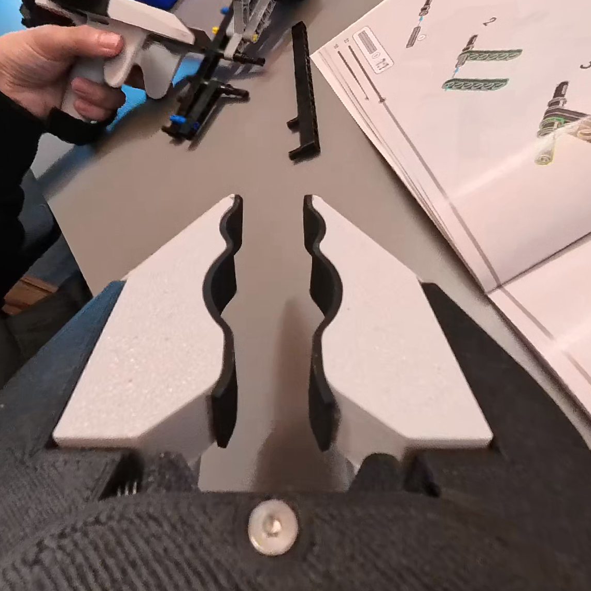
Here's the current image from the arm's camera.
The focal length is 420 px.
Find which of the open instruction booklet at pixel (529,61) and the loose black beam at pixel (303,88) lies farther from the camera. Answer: The loose black beam, by depth.
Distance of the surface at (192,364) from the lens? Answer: About 76 millimetres.
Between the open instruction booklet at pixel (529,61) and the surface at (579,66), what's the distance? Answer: Roughly 23 millimetres in a straight line.
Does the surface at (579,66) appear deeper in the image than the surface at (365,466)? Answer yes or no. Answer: yes
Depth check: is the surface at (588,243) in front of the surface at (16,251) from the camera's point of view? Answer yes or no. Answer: yes
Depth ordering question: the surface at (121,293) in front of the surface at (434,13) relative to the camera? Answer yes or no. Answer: yes
